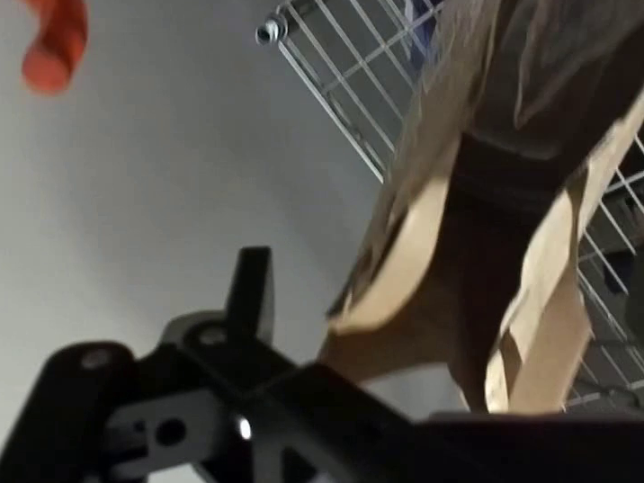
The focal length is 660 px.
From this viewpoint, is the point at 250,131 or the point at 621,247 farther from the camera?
the point at 621,247

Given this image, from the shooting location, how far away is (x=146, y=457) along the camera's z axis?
11.7 cm

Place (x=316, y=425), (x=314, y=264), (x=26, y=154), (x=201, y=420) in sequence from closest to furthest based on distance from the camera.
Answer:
(x=316, y=425), (x=201, y=420), (x=26, y=154), (x=314, y=264)

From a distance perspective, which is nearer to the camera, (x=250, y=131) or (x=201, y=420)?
(x=201, y=420)

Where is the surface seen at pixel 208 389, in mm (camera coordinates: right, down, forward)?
(-19, 24, 110)

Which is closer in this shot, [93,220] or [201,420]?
[201,420]

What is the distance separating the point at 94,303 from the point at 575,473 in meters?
0.537

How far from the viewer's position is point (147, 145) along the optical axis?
2.177 ft

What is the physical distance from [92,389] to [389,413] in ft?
0.151

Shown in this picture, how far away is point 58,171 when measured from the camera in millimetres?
570

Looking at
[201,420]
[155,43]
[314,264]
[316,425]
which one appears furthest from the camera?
[314,264]

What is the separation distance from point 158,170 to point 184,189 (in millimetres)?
37

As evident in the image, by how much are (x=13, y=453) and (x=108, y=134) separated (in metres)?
0.574

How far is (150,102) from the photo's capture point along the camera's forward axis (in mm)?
679

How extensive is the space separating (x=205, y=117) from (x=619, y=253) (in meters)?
0.655

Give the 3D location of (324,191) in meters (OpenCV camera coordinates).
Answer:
(0.003, -0.071, 0.915)

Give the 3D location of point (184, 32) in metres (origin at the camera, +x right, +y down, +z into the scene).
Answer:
(-0.158, -0.241, 0.753)

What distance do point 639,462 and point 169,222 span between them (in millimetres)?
609

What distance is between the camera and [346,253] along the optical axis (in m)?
0.925

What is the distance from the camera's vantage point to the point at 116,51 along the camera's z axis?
0.657 m

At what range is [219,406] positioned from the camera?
11.2 cm

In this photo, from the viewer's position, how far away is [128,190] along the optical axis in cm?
62.9

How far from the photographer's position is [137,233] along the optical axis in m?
0.628
